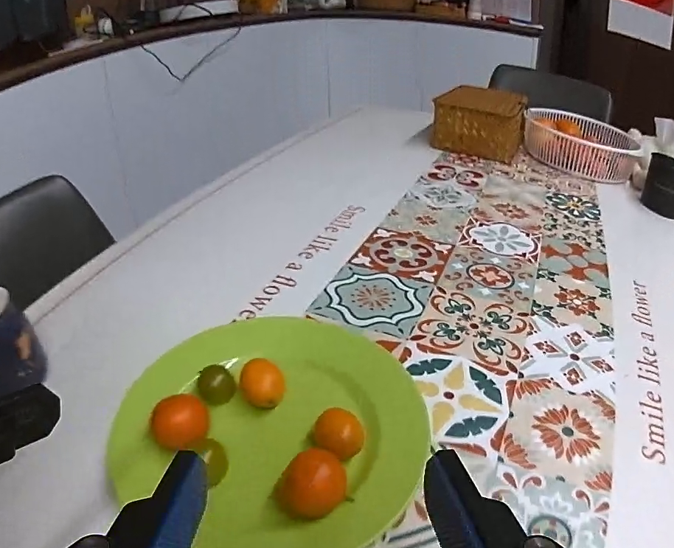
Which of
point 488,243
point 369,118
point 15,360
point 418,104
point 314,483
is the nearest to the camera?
point 314,483

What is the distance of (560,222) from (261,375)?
1.601ft

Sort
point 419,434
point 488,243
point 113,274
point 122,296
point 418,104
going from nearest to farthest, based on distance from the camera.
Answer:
1. point 419,434
2. point 122,296
3. point 113,274
4. point 488,243
5. point 418,104

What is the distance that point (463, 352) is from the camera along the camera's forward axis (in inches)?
14.69

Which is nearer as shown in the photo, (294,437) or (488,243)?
(294,437)

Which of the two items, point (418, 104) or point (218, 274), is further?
point (418, 104)

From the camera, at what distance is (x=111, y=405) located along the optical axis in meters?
0.324

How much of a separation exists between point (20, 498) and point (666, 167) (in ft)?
3.121

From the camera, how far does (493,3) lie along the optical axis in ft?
5.457

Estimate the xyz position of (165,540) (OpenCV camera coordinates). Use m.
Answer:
(-0.036, 0.055, 0.079)

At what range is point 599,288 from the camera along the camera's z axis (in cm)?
45.6

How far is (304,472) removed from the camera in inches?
9.30

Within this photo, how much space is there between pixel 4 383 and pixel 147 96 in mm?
1003

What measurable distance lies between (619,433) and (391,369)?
0.641ft

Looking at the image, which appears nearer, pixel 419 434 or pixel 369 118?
pixel 419 434

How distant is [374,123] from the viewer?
0.979 metres

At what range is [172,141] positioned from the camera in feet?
3.997

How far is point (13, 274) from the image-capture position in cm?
45.7

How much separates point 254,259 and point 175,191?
35.57 inches

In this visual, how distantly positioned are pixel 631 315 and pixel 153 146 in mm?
1174

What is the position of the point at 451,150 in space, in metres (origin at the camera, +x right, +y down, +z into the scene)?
(0.214, -0.236, 0.816)

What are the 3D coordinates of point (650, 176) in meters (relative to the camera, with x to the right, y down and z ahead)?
(0.550, -0.191, 0.652)

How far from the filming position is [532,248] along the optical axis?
20.52 inches
